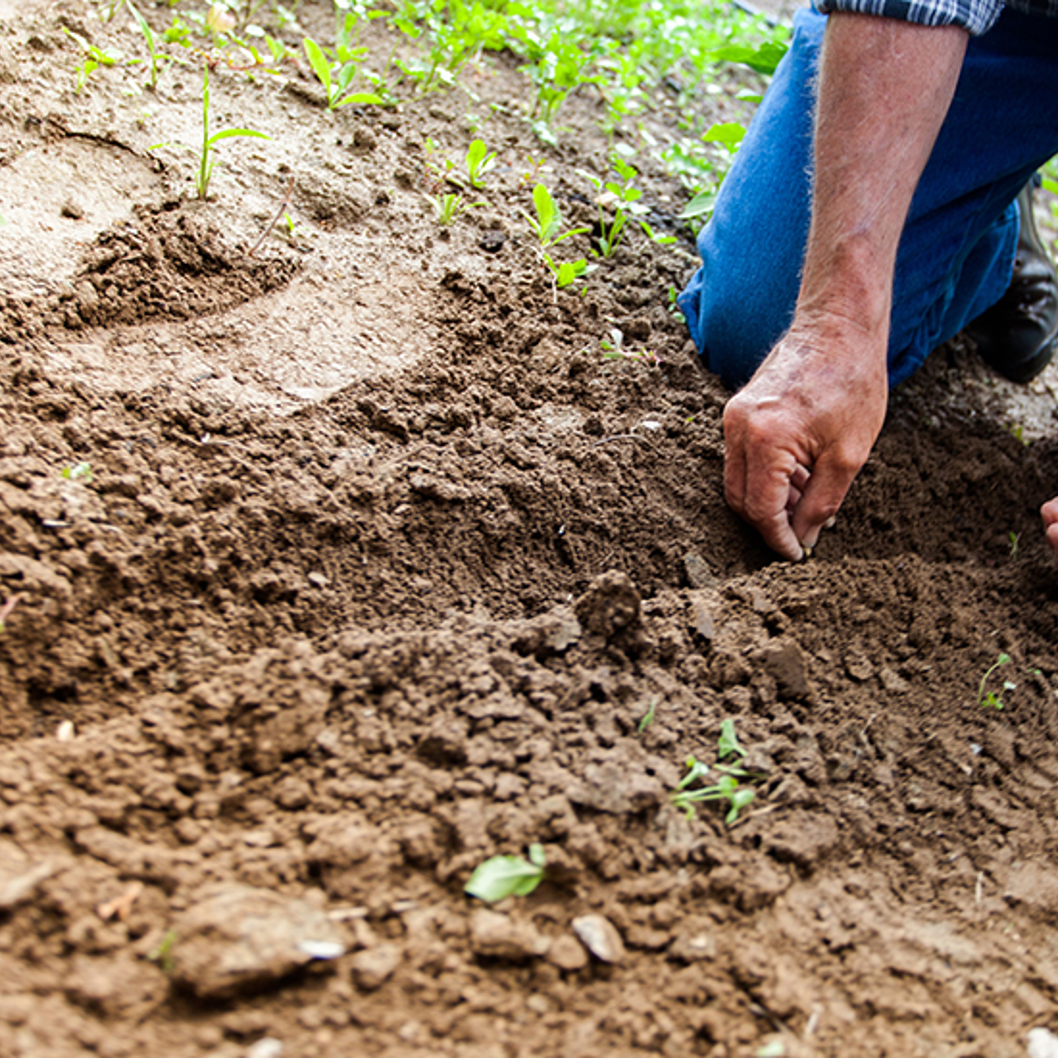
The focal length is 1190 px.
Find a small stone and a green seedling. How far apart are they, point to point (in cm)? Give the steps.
Small stone: pixel (247, 939), depth ≈ 50.7 cm
Green seedling: pixel (212, 141), depth ≈ 89.1 cm
Difference in the image plane ≈ 48.7 cm
Depth difference = 89.1 - 50.7 = 38.4 cm
Straight-line distance = √(difference in the image plane² + depth difference²) = √(48.7² + 38.4²) = 62.0 cm
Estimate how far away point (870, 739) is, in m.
0.692
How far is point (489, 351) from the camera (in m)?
0.873
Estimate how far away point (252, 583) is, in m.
0.667
